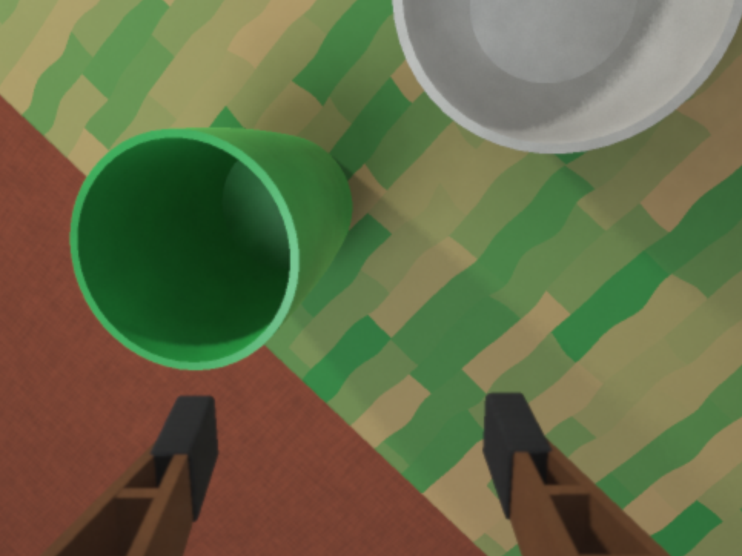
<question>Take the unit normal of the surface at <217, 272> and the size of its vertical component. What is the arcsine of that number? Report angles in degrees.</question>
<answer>4°</answer>
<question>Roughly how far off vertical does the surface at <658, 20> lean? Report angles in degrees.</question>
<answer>43°</answer>
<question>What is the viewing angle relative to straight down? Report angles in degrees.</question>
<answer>17°</answer>
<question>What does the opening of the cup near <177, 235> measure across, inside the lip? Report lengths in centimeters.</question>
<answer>9 cm</answer>
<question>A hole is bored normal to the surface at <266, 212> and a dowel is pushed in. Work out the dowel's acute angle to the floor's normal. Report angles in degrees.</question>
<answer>0°</answer>
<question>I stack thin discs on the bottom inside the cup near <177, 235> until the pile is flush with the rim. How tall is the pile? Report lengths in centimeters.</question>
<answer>13 cm</answer>
